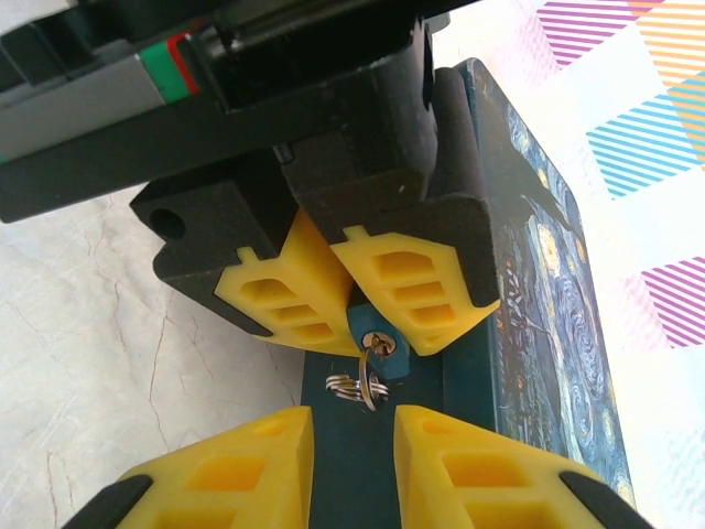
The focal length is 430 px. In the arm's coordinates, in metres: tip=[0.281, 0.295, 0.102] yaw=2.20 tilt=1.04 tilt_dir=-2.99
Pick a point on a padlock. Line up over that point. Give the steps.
Padlock: pixel (372, 330)
Going straight down, the gripper lands at: (205, 441)
Gap right in the image: about 0.002 m
Gap up in the image: about 0.022 m
Image right, in the arm's axes = (cos(yaw), sin(yaw)) = (cos(2.20), sin(2.20)) = (-0.589, 0.808)
Image up, in the arm's axes = (-sin(yaw), cos(yaw)) = (-0.808, -0.589)
Move = gap right * image right + gap up * image up = 0.002 * (-0.589, 0.808) + 0.022 * (-0.808, -0.589) = (-0.019, -0.011) m
Goal = tip + move = (0.281, 0.295) + (-0.019, -0.011) = (0.262, 0.284) m
Length of the move = sqrt((-0.019)^2 + (-0.011)^2) = 0.022 m
Already lined up (within 0.02 m)? 0.022 >= 0.02, so no
